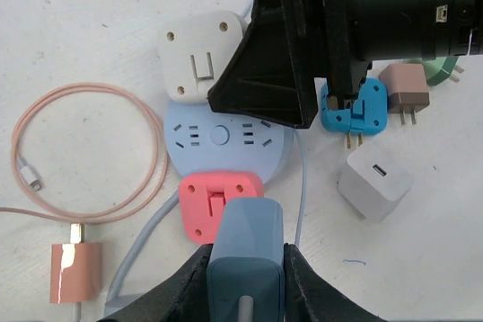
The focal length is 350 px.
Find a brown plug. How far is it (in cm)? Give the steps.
Position in the image: (406, 88)
Endpoints: (388, 98), (428, 87)
Size in pixels = sqrt((428 - 388)**2 + (98 - 87)**2) = 41 px
Physical size ~ 4.3 cm
Depth = focal length * physical size / size in pixels = 350 * 4.3 / 41 = 36.7 cm
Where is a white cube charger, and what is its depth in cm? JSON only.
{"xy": [374, 180], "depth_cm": 28.5}
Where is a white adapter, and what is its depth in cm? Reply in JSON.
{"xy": [197, 51], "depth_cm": 23.0}
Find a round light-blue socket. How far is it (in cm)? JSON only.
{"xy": [221, 138], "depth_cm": 26.6}
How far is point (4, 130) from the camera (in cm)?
28.6
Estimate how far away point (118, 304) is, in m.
0.289
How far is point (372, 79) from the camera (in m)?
0.350
